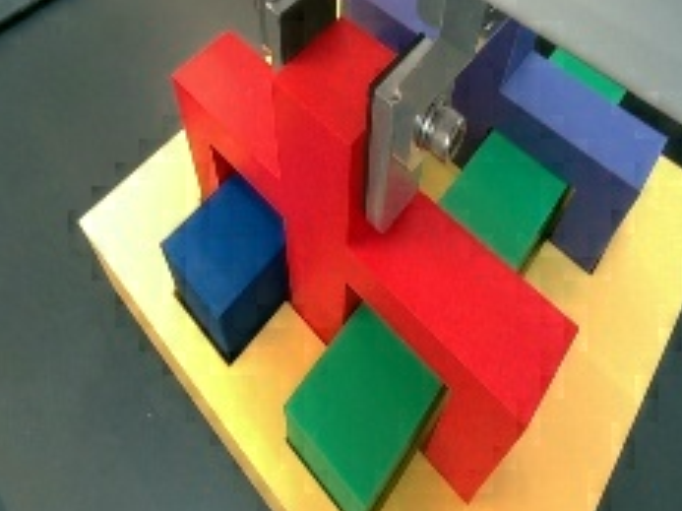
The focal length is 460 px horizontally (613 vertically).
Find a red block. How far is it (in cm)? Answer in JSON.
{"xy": [320, 160], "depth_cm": 13.2}
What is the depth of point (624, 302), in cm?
20.4
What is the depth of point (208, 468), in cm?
22.8
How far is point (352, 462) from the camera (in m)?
0.149
